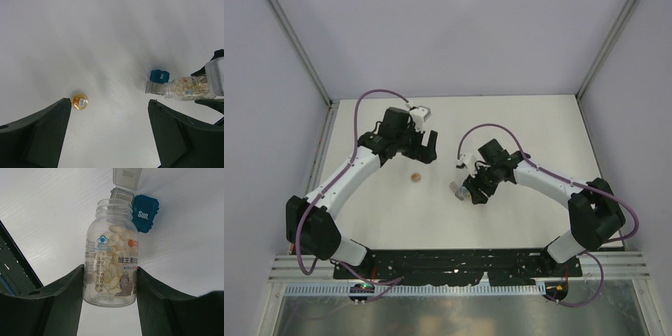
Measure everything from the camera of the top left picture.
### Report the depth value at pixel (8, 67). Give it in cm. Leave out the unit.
28.3

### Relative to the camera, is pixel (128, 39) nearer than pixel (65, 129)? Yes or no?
No.

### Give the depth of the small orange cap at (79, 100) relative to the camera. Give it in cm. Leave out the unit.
30.6

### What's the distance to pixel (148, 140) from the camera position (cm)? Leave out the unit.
35.5

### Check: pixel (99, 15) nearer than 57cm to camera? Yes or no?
Yes.

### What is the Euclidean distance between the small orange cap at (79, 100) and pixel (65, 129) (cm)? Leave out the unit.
17.7

